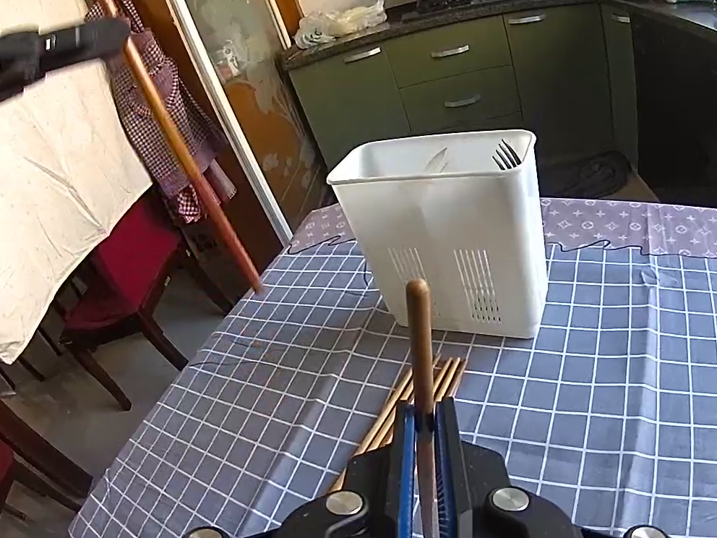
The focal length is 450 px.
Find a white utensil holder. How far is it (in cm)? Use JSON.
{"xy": [457, 237], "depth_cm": 30.1}
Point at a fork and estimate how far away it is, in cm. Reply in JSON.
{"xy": [506, 155], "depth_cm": 29.2}
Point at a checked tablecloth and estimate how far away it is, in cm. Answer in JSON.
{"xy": [638, 382], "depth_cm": 29.5}
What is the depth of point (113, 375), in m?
1.741
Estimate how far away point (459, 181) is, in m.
0.263
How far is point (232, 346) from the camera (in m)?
0.459
